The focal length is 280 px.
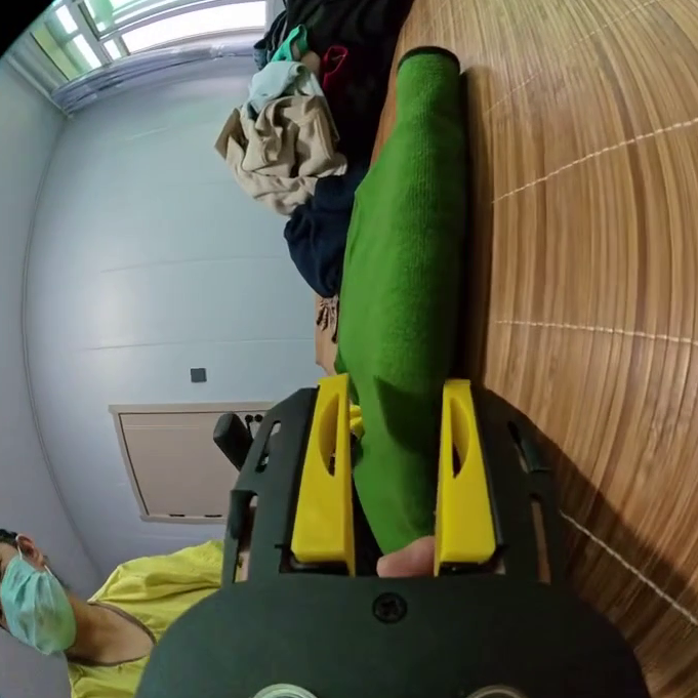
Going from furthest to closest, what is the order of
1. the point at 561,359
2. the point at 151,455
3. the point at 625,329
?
the point at 151,455 → the point at 561,359 → the point at 625,329

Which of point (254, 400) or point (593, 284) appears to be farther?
point (254, 400)

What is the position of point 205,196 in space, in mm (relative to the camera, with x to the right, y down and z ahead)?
(-1048, -1100, 1806)

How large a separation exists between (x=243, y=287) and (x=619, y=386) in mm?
2034

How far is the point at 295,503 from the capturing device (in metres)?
0.068

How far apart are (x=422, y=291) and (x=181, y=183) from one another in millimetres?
2394

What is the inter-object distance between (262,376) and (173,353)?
2.158 ft

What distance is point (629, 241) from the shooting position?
0.060m

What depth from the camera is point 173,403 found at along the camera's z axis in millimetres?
1793

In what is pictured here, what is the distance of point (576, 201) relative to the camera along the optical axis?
8.2 cm

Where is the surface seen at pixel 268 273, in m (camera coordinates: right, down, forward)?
(-0.554, -0.516, 1.902)

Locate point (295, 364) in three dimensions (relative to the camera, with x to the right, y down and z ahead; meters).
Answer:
(-0.368, 0.099, 1.960)

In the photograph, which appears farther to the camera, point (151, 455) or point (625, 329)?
point (151, 455)

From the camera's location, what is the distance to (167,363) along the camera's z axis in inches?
70.73

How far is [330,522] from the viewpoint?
62mm

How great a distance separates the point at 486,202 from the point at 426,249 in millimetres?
52

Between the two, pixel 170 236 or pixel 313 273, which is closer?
pixel 313 273

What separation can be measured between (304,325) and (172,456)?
1309mm

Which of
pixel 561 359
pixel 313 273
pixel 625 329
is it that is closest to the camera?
pixel 625 329

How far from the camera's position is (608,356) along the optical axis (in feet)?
0.226

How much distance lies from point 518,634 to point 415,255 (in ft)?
0.503

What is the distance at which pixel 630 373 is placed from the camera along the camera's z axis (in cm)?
6.0

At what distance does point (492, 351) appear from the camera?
0.452ft
